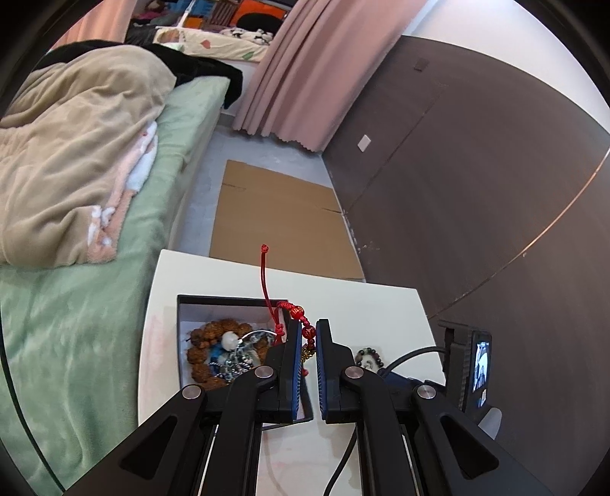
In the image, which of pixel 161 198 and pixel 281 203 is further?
pixel 281 203

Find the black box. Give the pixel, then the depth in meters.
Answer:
(229, 299), 0.196 meters

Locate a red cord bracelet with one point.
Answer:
(301, 320)

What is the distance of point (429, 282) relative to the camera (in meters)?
0.763

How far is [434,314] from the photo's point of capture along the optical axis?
0.718m

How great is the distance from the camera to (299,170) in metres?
1.414

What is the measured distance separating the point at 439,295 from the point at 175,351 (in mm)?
785

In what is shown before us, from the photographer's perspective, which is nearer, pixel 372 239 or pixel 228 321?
pixel 228 321

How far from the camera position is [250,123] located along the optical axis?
1284mm

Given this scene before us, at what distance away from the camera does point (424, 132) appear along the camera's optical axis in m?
0.818

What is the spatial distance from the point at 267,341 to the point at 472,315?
2.180 feet

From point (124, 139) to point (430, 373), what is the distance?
65.0 centimetres

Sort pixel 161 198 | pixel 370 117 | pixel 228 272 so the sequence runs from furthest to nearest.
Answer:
pixel 370 117 → pixel 161 198 → pixel 228 272

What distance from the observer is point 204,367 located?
0.175m

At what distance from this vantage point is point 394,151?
0.989 meters

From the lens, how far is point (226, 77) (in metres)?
0.789

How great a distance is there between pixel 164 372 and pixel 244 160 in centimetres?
128.5

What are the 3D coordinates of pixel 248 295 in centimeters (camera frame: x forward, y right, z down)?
(27.2, -6.9, 3.6)

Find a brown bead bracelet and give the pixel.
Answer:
(202,343)

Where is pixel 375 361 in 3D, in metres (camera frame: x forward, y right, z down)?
(0.295, 0.095, 0.133)
